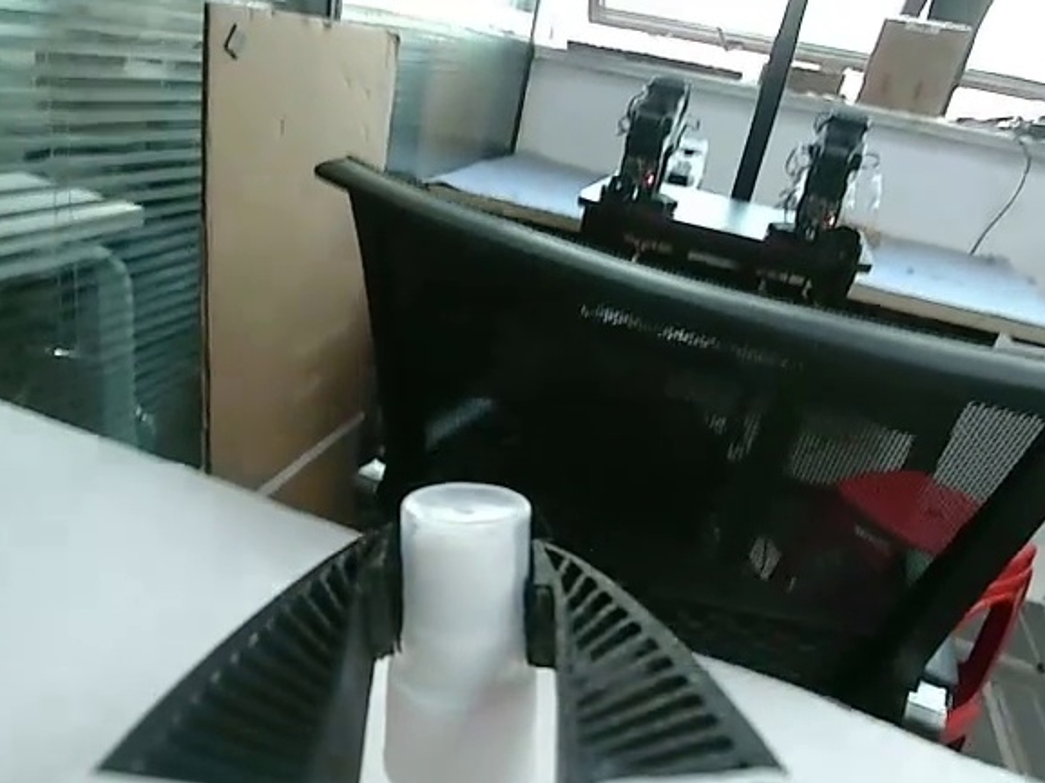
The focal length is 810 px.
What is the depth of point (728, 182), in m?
1.941
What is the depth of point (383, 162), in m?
1.479
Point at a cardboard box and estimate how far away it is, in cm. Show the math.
Position in the image: (919, 55)
Endpoints: (870, 56), (960, 74)
Size in pixels = √((960 - 870)² + (74 - 56)²) = 92 px
Real size ≈ 19.2 cm
Depth = focal length × real size / size in pixels = 810 × 19.2 / 92 = 169.0 cm
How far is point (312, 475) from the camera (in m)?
1.568
